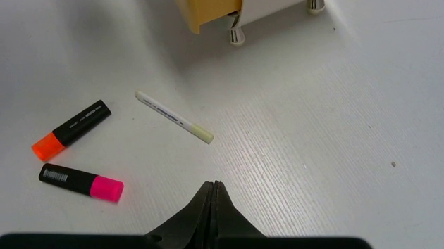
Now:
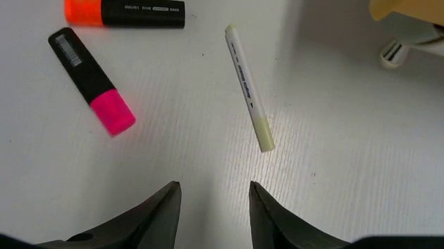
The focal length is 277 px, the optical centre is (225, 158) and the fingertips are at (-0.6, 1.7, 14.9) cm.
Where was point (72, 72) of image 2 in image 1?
[66, 185]
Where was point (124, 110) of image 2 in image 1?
[112, 182]
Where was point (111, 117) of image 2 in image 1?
[107, 192]
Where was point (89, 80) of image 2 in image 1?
[79, 181]
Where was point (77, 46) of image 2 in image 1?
[58, 169]
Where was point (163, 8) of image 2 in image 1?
[91, 111]
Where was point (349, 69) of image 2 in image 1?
[220, 62]
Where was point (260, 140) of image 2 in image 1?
[202, 138]
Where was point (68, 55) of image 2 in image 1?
[57, 177]
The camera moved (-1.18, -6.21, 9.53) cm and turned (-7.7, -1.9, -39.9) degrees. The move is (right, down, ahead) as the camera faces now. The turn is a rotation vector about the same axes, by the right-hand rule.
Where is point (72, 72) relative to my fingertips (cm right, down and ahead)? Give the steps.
Same point in image 1: (66, 185)
Lens distortion: small
With the camera's turn undone = (66, 185) rotated by (7.7, 1.9, 39.9) degrees = (106, 45)
Parallax in x = 106 - 72 = 34 px
Pixels from centre = 106 - 225 = -119 px
Depth = (focal length × move right - pixels from centre × move ahead) / parallax = (277 × (-1.18) - (-119) × 9.53) / 34 = (-326.86 - (-1134.07)) / 34 = 807.21 / 34 = 23.7 cm
Right of the camera ≈ -13.4 cm
Down from the camera ≈ -7.4 cm
From the fingertips = (right, down, depth) - fingertips = (-13.4, -7.4, 23.7) - (-0.6, 1.7, 14.9) = (-12.8, -9.1, 8.8) cm
Would the fingertips close on that exact spot? no
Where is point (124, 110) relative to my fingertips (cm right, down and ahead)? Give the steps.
Same point in image 1: (112, 182)
Lens distortion: small
With the camera's turn undone = (112, 182) rotated by (7.7, 1.9, 39.9) degrees = (144, 72)
Parallax in y = 72 - 110 = -38 px
Pixels from centre = 72 - 158 = -86 px
Depth = (focal length × move down - pixels from centre × move ahead) / parallax = (277 × (-6.21) - (-86) × 9.53) / (-38) = (-1720.17 - (-819.58)) / (-38) = -900.59 / (-38) = 23.7 cm
Right of the camera = (x - centre x) × depth / focal length = (124 - 225) × 23.7 / 277 = -8.6 cm
Down from the camera = (y - centre y) × depth / focal length = (110 - 158) × 23.7 / 277 = -4.1 cm
From the fingertips = (right, down, depth) - fingertips = (-8.6, -4.1, 23.7) - (-0.6, 1.7, 14.9) = (-8.0, -5.8, 8.8) cm
Would the fingertips close on that exact spot? no
